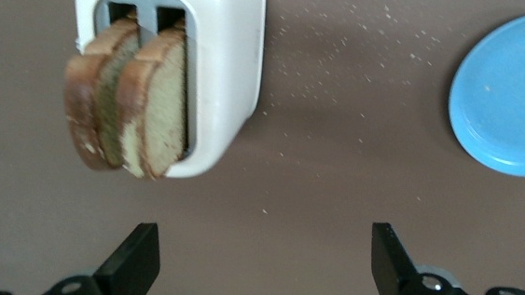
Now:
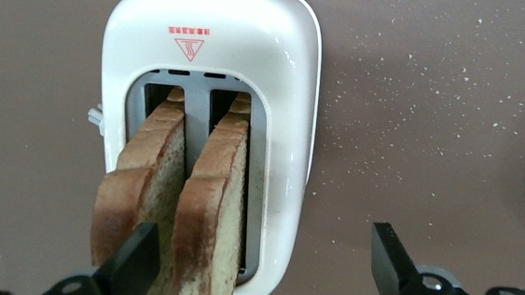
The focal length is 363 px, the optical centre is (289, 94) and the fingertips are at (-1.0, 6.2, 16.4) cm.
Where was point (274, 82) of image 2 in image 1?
[202, 0]
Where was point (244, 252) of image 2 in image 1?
[187, 136]
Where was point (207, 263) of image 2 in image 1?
[140, 112]
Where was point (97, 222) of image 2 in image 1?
[68, 85]
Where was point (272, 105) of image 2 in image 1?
[200, 17]
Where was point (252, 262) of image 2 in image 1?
[193, 143]
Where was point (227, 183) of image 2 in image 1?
[158, 66]
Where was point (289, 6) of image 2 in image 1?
out of view
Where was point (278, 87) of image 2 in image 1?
[204, 4]
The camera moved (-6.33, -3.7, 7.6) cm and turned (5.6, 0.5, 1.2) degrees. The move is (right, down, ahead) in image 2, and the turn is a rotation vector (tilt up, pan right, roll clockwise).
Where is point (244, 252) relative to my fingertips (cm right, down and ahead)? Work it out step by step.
Same point in image 1: (187, 136)
Lens distortion: small
Without the rotation = (187, 136) rotated by (-5.6, -0.5, -1.2) degrees = (183, 175)
Disparity in y = 175 - 252 = -77 px
Pixels from centre = 175 - 94 = 81 px
Depth = (focal length * move down - pixels from centre * move ahead) / disparity = (363 * (-3.7) - 81 * 7.6) / (-77) = (-1343.1 - 615.6) / (-77) = -1958.7 / (-77) = 25.4 cm
Right of the camera ~ -3.2 cm
Down from the camera ~ 11.3 cm
Offset = (right, down, depth) - fingertips = (-3.2, 11.3, 25.4) - (-1.0, 6.2, 16.4) = (-2.2, 5.1, 9.0) cm
Between the fingers? no
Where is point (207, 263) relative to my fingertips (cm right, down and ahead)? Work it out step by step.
Same point in image 1: (140, 112)
Lens distortion: small
Without the rotation = (140, 112) rotated by (-5.6, -0.5, -1.2) degrees = (136, 151)
Disparity in y = 151 - 263 = -112 px
Pixels from centre = 151 - 94 = 57 px
Depth = (focal length * move down - pixels from centre * move ahead) / disparity = (363 * (-3.7) - 57 * 7.6) / (-112) = (-1343.1 - 433.2) / (-112) = -1776.3 / (-112) = 15.9 cm
Right of the camera = (x - centre x) * depth / focal length = (207 - 289) * 15.9 / 363 = -3.6 cm
Down from the camera = (y - centre y) * depth / focal length = (263 - 94) * 15.9 / 363 = 7.4 cm
Offset = (right, down, depth) - fingertips = (-3.6, 7.4, 15.9) - (-1.0, 6.2, 16.4) = (-2.6, 1.2, -0.5) cm
Between the fingers? maybe
